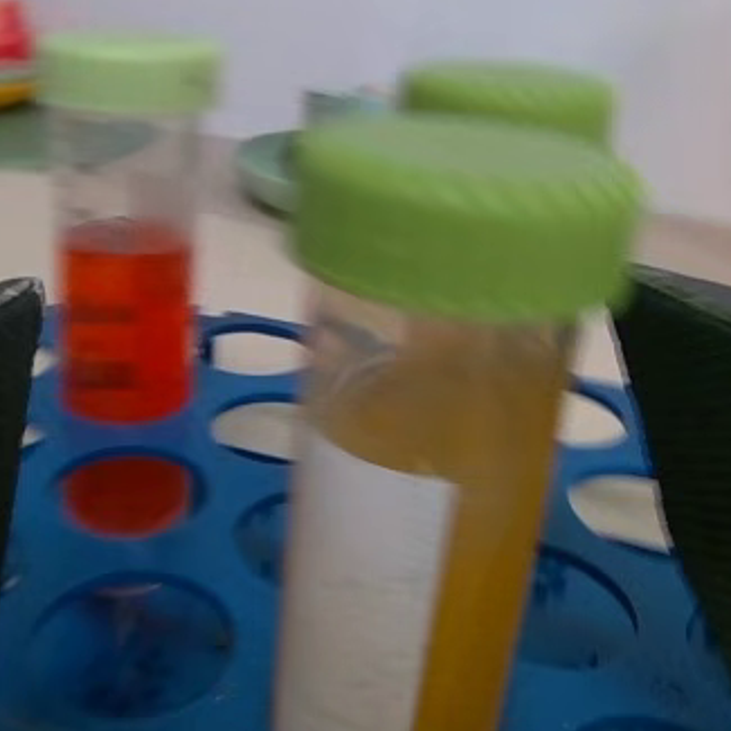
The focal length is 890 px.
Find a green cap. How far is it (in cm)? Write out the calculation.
Location: (428, 214)
Endpoints: (299, 199), (632, 236)
Size in pixels = √((632 − 299)² + (236 − 199)²) = 335 px
True size ≈ 3.0 cm
Depth = focal length × true size / size in pixels = 890 × 3.0 / 335 = 8.0 cm
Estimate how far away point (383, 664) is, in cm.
9.3
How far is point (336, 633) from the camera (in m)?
0.095
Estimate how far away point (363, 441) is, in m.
0.087
